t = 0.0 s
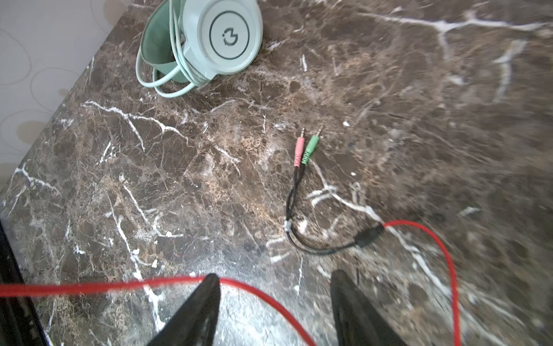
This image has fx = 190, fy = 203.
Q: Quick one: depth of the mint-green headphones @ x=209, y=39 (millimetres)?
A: 234 mm
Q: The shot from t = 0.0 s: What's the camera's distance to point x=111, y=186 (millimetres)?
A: 319 mm
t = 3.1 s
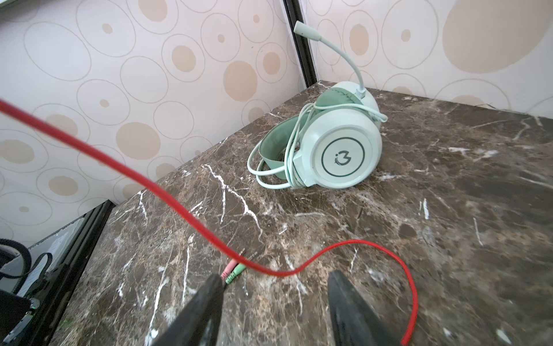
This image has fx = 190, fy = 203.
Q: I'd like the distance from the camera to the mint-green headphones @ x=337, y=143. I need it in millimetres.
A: 228 mm
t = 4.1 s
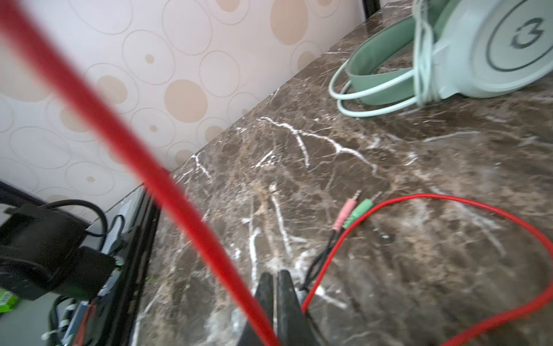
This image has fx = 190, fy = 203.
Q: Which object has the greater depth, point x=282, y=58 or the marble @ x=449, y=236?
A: point x=282, y=58
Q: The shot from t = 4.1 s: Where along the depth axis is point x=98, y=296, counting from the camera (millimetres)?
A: 293 mm
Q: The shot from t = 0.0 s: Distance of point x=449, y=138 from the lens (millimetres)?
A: 193 mm
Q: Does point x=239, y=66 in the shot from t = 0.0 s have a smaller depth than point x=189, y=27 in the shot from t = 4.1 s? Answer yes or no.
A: yes
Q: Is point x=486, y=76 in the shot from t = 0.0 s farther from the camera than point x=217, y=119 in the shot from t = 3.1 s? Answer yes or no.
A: no
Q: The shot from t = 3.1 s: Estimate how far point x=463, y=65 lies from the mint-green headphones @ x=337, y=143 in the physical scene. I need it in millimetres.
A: 242 mm
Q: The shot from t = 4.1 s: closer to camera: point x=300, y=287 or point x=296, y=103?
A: point x=300, y=287
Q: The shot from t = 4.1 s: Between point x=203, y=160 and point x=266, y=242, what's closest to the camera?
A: point x=266, y=242
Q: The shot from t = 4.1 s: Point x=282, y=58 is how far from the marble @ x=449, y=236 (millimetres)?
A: 534 mm
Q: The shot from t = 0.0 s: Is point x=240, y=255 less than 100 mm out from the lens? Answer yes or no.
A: no
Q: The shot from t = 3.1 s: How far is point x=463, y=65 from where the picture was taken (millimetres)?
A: 286 mm
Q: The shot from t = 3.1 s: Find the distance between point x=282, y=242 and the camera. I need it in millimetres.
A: 250 mm
